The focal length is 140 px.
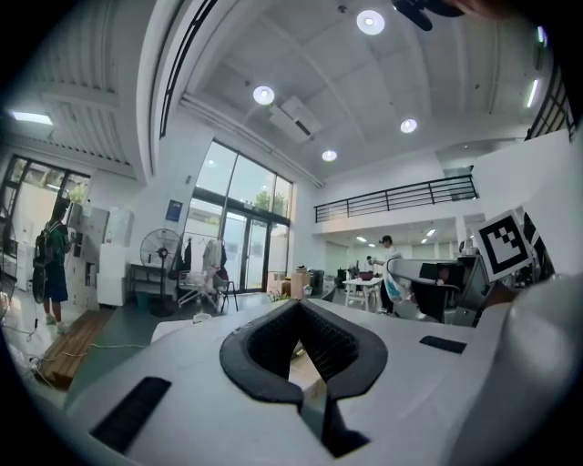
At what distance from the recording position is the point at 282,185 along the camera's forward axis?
18.791ft

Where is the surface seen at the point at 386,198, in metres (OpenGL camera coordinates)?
(3.336, 1.215, -4.412)

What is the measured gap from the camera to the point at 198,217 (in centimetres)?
318.0

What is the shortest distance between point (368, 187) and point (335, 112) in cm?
310.4

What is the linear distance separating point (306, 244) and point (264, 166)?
364.5 centimetres

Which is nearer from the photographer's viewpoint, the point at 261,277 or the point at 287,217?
the point at 261,277

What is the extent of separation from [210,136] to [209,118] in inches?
20.30

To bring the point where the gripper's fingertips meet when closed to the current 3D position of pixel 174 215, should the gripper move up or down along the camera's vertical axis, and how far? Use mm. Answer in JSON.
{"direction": "up", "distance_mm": 440}

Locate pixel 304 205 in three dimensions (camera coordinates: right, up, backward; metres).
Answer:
(0.439, 1.207, -6.076)

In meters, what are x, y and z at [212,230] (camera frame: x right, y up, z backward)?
(-2.250, 0.039, -3.452)

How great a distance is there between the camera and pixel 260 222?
4.730 m

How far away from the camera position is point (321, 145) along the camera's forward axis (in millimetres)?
5206

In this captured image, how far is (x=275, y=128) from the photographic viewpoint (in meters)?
4.476

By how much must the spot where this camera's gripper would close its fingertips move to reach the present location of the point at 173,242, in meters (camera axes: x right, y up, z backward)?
(-2.684, -0.177, -2.354)

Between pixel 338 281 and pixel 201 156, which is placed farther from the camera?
pixel 338 281

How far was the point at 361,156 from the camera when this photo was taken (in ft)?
17.135

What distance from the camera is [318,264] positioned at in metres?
6.383

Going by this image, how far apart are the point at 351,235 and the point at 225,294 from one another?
207.44 inches

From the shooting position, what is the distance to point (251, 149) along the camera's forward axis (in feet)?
13.693

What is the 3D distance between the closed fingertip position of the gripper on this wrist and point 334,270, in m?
8.017

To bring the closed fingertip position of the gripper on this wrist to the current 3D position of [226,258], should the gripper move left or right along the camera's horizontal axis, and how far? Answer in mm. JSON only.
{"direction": "left", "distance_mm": 1691}

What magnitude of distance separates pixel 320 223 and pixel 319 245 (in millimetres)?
1173

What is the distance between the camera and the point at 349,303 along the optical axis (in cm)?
358.4

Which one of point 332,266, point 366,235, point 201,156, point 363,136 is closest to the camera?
point 201,156

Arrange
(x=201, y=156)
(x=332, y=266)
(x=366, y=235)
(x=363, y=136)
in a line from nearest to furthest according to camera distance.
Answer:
(x=201, y=156)
(x=363, y=136)
(x=366, y=235)
(x=332, y=266)

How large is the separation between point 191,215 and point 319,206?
5107 millimetres

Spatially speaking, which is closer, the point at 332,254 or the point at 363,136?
the point at 363,136
